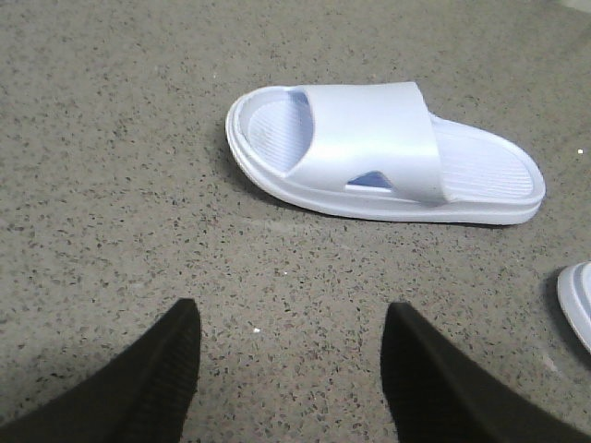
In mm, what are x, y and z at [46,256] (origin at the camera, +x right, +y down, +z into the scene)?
(-120, 25, 220)

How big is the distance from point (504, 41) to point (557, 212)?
241 mm

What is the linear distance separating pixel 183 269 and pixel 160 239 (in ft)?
0.070

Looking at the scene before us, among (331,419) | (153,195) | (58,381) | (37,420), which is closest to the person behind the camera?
(37,420)

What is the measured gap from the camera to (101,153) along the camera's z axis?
26.3 cm

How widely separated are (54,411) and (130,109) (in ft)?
0.820

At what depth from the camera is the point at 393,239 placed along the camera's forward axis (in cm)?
29.9

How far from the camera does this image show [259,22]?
1.273ft

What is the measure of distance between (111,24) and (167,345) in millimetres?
305

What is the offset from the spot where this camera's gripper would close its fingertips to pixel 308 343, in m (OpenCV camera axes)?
(0.007, 0.041, 0.123)

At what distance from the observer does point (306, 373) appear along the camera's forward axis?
9.07 inches

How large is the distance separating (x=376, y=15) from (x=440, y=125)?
0.601ft

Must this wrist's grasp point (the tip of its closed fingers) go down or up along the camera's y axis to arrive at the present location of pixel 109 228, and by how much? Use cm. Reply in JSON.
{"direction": "up", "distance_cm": 2.0}

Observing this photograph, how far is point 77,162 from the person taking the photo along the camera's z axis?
255 millimetres

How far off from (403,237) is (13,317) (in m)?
0.221

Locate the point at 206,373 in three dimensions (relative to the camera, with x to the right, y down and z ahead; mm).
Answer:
(-42, 80, 215)

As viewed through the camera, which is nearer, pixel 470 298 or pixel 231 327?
pixel 231 327

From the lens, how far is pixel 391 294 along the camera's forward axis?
0.900ft

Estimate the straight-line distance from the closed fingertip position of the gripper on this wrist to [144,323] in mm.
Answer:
127

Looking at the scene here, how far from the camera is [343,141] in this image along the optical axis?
0.863 ft

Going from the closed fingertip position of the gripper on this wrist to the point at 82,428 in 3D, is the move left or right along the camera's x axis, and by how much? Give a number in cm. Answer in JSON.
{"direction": "left", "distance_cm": 2.8}

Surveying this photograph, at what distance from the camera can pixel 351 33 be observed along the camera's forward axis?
0.426 metres

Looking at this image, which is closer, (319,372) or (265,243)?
(319,372)

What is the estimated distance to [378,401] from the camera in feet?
0.771

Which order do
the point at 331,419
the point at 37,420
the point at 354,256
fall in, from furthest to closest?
the point at 354,256 → the point at 331,419 → the point at 37,420

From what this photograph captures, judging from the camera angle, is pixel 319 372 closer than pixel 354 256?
Yes

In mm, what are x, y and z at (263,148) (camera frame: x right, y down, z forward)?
(-20, -33, 273)
